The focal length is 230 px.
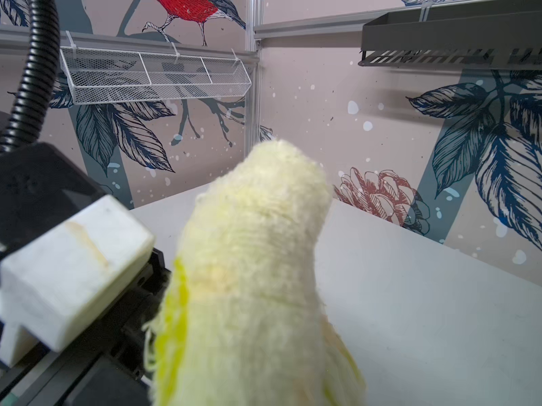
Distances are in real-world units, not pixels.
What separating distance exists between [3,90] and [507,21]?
0.803 metres

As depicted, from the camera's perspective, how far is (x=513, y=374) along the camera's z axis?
0.336 metres

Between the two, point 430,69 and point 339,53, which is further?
point 339,53

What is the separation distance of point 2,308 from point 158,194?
691 mm

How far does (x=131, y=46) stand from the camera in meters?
0.478

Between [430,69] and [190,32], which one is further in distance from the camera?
[190,32]

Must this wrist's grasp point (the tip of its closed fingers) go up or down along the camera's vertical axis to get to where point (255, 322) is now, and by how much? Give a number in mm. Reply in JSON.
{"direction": "up", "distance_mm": 18}

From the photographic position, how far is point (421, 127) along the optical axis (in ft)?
1.833

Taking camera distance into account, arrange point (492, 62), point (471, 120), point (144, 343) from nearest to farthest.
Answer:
point (144, 343), point (492, 62), point (471, 120)

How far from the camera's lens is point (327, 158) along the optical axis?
73.0 centimetres

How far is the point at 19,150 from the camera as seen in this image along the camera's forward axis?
0.059m

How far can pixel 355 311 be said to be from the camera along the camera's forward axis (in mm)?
389

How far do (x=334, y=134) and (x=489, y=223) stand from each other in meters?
0.392

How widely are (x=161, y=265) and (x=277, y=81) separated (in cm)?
74.3

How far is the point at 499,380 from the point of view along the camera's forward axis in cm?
32.7

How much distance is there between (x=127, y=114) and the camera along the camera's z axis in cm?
54.9

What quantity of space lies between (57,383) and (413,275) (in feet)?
1.737

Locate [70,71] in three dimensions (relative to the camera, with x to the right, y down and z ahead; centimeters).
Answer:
(-38.8, -23.8, 39.9)

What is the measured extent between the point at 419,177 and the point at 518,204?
0.547 ft

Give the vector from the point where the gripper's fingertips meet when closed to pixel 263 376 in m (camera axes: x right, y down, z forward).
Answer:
(0.007, -0.008, -0.036)

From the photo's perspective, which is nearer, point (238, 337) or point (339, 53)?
point (238, 337)

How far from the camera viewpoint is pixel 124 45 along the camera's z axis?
0.464m

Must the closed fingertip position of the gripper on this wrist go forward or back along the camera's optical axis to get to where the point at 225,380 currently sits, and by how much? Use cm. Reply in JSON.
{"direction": "back", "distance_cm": 3.9}

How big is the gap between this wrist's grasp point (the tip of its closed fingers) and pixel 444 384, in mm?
355

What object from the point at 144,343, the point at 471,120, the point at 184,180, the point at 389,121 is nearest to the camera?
the point at 144,343

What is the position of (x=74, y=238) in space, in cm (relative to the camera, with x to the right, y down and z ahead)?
(-5.4, 0.9, 5.7)

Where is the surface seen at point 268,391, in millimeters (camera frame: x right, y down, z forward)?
(-1, 44, 58)
